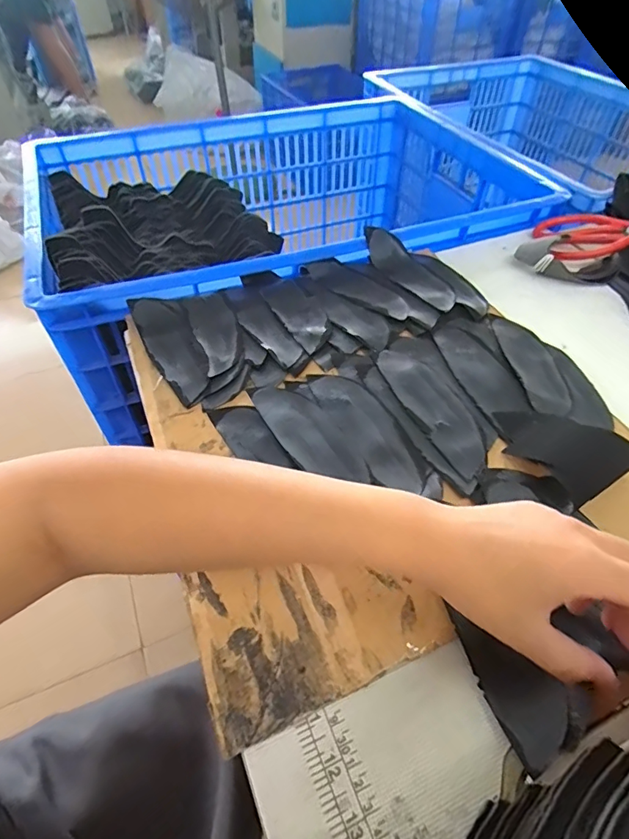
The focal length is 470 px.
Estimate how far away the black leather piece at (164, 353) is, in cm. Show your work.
Opposite edges: (138, 298), (190, 407)
Physical size ≈ 11.3 cm
Size in pixels = √((190 - 138)² + (407 - 298)²) = 121 px
Depth = focal length × physical size / size in pixels = 470 × 11.3 / 121 = 43.9 cm
